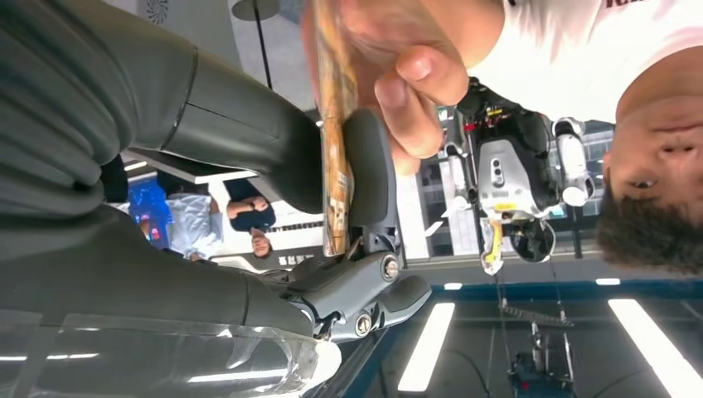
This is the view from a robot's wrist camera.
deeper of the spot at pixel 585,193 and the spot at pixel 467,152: the spot at pixel 467,152
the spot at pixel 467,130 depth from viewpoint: 1.7 metres
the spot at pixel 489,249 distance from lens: 1.6 metres
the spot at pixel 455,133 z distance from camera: 1.8 metres
